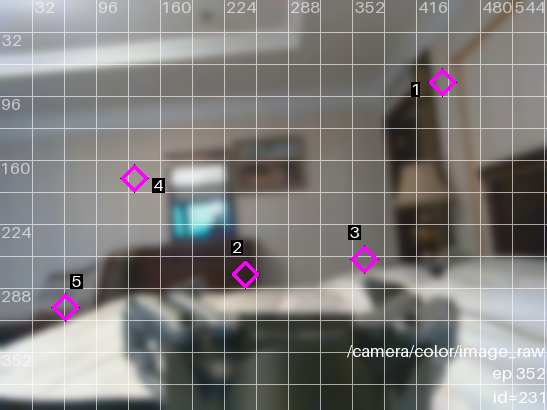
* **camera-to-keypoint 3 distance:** 12.0 ft.
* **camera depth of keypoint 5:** 9.9 ft.
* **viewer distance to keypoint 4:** 12.4 ft.
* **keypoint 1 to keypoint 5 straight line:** 12.0 ft.
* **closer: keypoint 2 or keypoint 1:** Keypoint 1.
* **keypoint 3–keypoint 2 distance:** 4.4 ft.
